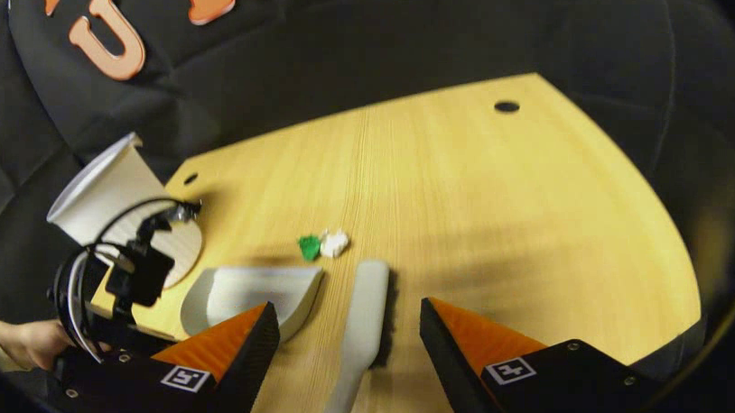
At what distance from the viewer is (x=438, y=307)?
0.138 m

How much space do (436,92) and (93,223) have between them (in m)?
0.691

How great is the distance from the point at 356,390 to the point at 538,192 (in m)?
0.323

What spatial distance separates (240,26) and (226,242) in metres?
0.461

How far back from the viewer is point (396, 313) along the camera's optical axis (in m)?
0.287

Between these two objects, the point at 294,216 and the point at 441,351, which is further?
the point at 294,216

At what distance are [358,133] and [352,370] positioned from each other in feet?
1.528

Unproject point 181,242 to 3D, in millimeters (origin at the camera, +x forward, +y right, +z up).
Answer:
(405, -306, -76)

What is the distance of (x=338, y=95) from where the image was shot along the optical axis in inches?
22.17

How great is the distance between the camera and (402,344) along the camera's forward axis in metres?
0.260

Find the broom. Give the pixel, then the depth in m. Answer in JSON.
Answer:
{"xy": [362, 324], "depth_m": 0.238}

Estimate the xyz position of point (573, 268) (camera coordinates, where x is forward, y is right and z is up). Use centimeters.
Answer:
(24.6, 22.3, -8.2)

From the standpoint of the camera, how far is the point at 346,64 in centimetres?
49.7

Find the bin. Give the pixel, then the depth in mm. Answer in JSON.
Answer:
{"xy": [106, 197], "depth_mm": 294}

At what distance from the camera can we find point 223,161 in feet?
2.167

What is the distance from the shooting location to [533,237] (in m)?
0.291

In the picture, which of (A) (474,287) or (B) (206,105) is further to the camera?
(B) (206,105)

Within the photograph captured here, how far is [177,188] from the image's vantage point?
653 millimetres

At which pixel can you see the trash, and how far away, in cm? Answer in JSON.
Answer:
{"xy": [323, 244], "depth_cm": 36.8}

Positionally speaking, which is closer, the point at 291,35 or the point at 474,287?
the point at 474,287

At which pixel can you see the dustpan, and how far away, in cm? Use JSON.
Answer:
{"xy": [251, 296], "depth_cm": 34.8}
